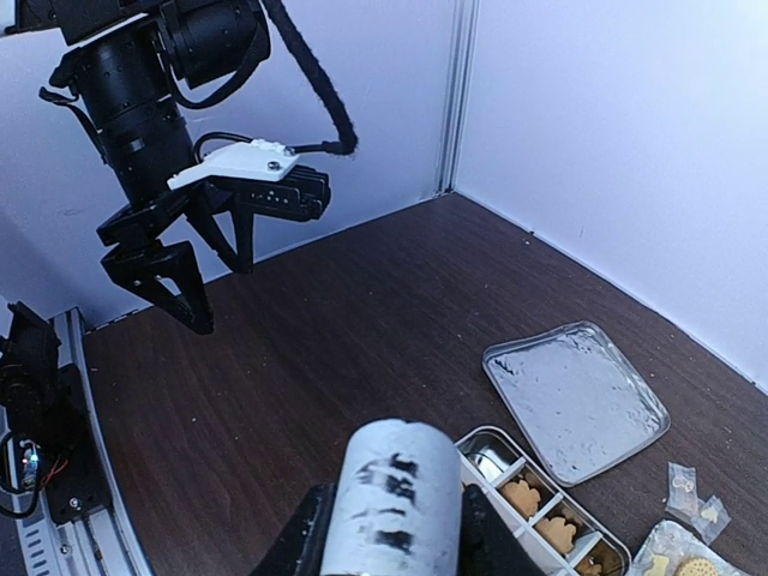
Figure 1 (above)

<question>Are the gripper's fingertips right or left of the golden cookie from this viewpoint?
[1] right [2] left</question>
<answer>[2]</answer>
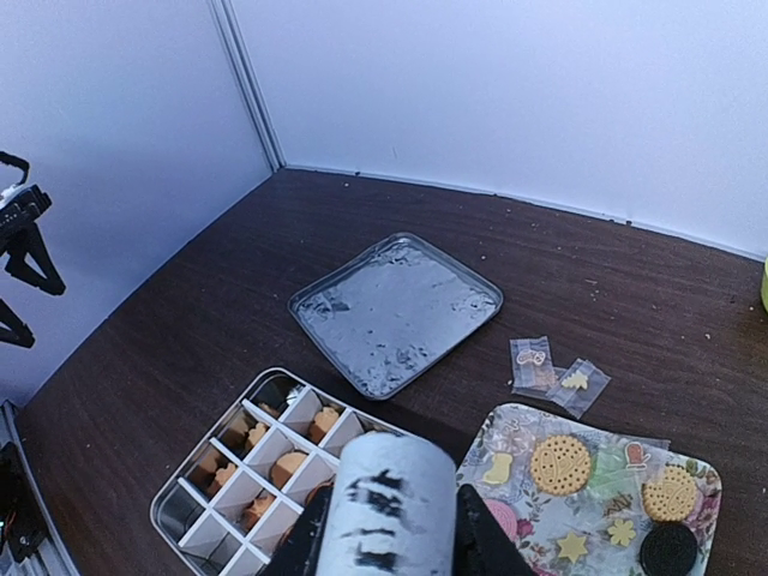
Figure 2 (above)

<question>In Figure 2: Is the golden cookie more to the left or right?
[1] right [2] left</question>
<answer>[1]</answer>
